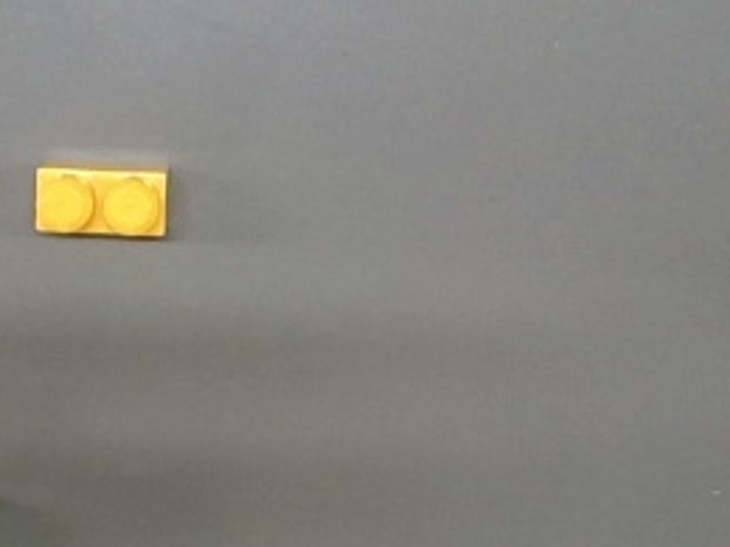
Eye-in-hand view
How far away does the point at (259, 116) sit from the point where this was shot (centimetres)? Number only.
54.5
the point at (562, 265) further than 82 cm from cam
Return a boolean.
false
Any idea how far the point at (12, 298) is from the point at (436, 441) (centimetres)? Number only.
23.7
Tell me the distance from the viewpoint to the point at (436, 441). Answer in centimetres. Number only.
59.7
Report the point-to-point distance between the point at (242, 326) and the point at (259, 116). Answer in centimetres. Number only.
11.0
